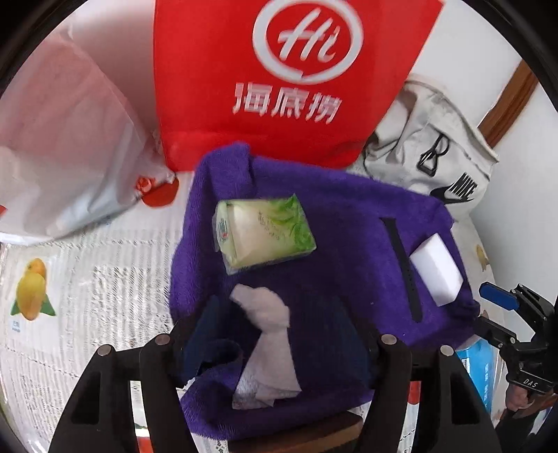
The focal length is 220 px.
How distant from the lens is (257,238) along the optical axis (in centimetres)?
15.8

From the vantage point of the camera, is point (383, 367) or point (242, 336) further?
point (242, 336)

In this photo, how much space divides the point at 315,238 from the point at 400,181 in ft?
0.530

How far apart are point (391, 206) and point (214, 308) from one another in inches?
9.71

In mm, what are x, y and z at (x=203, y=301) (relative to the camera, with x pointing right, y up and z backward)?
(-38, -32, -107)

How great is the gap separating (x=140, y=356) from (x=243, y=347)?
88mm

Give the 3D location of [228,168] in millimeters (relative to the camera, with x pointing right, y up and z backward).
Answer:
(-39, 62, -171)

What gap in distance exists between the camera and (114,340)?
4.68 inches

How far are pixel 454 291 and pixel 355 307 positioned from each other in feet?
0.475

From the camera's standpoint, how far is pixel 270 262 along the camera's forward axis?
0.169 meters

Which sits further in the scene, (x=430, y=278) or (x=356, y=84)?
(x=430, y=278)

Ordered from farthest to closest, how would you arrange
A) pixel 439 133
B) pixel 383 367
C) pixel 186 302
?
pixel 439 133
pixel 186 302
pixel 383 367

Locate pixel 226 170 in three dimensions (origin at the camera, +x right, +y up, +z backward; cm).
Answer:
(-4.1, 6.0, -17.1)

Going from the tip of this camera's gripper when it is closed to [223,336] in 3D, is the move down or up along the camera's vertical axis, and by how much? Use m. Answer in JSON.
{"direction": "down", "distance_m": 0.032}

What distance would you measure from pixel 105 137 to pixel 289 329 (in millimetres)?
211

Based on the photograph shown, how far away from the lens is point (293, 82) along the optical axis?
0.138 meters

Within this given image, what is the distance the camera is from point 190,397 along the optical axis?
0.291 feet

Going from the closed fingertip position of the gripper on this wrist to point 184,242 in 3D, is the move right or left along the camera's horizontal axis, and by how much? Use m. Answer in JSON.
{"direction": "left", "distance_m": 0.063}

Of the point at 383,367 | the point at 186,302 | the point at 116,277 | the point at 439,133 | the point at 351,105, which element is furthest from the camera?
the point at 439,133

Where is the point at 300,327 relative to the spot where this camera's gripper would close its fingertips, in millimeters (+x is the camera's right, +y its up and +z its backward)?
(20, -33, -29)

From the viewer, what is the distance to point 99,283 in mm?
133

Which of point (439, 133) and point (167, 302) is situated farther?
point (439, 133)

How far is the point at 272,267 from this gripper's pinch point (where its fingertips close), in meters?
0.048

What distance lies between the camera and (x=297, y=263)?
7.27 inches

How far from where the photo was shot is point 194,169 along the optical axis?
0.680 ft

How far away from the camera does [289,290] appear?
0.172m

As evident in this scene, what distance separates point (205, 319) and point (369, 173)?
29.6cm
